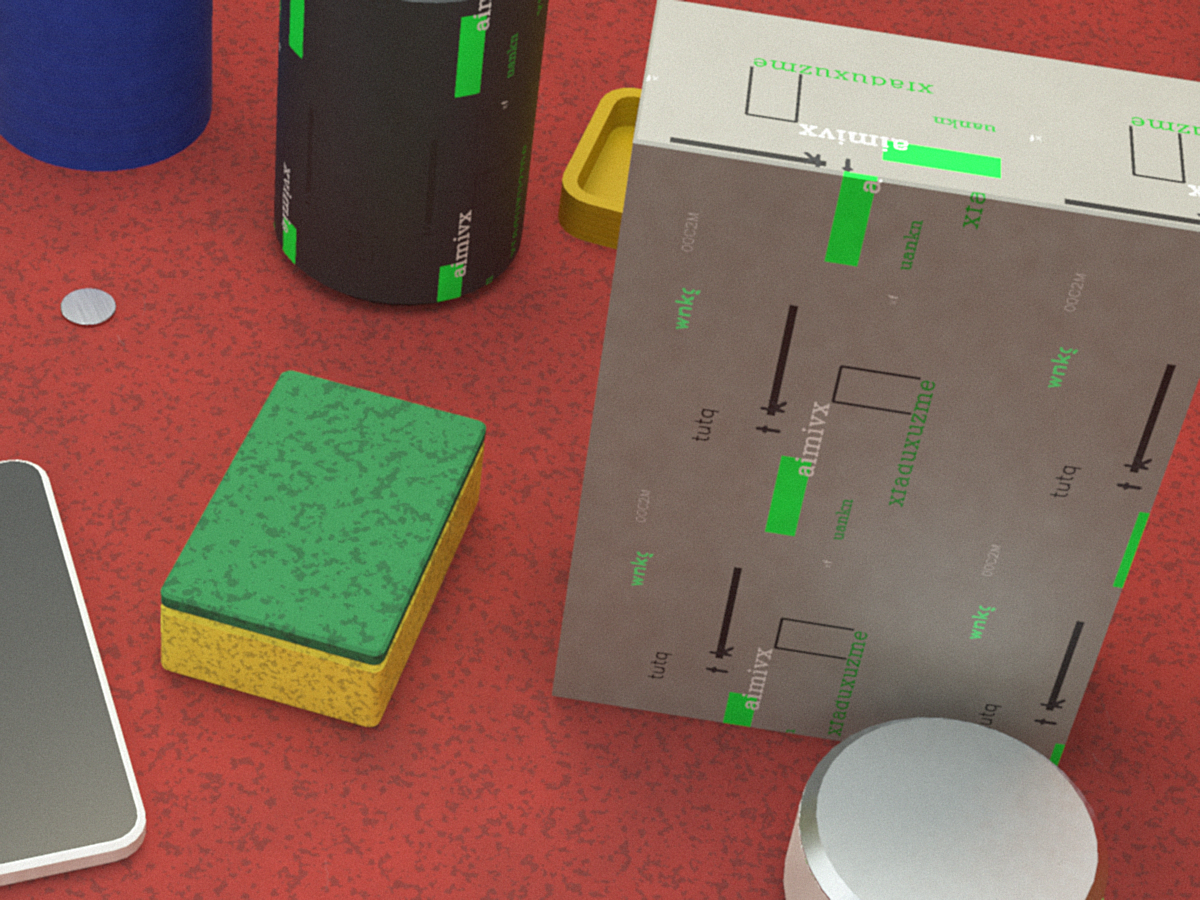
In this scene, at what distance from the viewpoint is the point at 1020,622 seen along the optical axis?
71.2 cm

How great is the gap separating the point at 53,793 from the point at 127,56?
0.291 meters

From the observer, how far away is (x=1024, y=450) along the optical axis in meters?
0.668

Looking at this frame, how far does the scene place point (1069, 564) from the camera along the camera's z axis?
0.694m

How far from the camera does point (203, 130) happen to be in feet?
3.057

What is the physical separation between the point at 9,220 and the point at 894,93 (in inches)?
14.59

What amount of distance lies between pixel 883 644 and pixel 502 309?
219mm

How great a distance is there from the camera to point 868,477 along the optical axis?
68.1cm

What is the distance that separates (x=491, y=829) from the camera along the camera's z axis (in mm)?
718

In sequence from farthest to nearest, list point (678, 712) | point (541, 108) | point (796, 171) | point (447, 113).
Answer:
1. point (541, 108)
2. point (447, 113)
3. point (678, 712)
4. point (796, 171)

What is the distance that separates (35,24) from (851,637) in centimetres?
36.0

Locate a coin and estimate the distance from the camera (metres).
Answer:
(88, 308), 0.853 metres

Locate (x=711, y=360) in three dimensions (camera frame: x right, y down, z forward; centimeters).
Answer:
(2.9, -2.3, 65.9)

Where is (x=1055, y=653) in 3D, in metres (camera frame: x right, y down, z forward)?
(0.128, 0.057, 0.719)

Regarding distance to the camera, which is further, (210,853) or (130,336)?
(130,336)

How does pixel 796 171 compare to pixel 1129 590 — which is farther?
pixel 1129 590

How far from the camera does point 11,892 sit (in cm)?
68.5

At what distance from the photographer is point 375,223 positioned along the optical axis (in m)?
0.843
